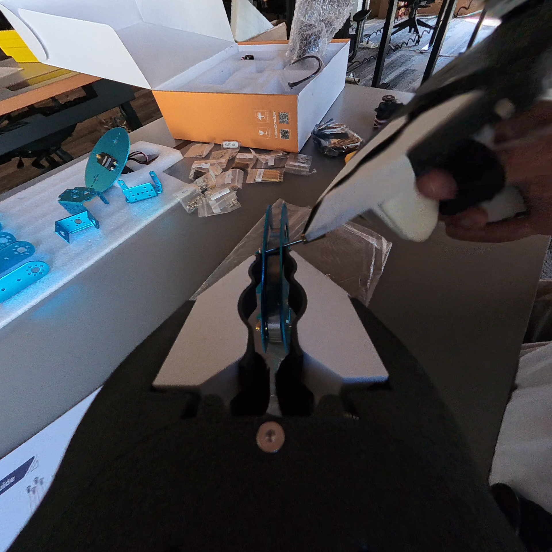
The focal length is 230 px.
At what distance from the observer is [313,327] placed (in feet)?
0.27

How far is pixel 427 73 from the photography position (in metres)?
1.93

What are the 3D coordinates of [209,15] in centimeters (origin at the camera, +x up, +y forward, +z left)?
(63.6, 56.4, 16.3)

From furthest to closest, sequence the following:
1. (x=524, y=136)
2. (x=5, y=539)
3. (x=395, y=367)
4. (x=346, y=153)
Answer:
(x=346, y=153) → (x=5, y=539) → (x=524, y=136) → (x=395, y=367)

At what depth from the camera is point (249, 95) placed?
36.6 cm

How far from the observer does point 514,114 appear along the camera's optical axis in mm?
97

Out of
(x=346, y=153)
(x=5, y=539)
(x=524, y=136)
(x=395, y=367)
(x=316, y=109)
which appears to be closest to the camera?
(x=395, y=367)

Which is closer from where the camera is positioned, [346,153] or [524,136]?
[524,136]

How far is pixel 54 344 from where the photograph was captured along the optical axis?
24.4 centimetres

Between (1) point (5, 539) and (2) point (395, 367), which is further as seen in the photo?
(1) point (5, 539)

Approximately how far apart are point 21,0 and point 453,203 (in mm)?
818

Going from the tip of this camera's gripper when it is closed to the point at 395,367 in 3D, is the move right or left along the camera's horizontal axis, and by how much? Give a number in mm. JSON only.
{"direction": "right", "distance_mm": 35}

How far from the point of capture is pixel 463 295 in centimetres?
23.6

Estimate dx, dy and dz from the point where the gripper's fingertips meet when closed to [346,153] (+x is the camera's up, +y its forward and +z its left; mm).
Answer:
(198, 247, -121)

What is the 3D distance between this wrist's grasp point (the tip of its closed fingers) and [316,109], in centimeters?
42.0

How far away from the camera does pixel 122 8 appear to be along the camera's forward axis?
585 mm

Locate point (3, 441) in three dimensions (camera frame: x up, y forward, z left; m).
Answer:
(-0.141, 0.197, 0.233)

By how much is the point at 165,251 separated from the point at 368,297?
0.26 m

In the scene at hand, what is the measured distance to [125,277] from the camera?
0.945ft

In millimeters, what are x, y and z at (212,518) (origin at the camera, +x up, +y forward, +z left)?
(-41, 39, 11)

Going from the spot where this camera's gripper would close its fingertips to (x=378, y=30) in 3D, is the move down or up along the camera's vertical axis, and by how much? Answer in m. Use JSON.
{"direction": "up", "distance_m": 3.573}

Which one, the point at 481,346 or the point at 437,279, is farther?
the point at 437,279

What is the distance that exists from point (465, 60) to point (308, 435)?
20.5cm

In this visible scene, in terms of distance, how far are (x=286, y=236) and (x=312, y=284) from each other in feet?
0.27

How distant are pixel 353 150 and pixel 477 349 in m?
0.34

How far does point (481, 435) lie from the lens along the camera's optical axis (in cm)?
17.2

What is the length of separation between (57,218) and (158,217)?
0.17m
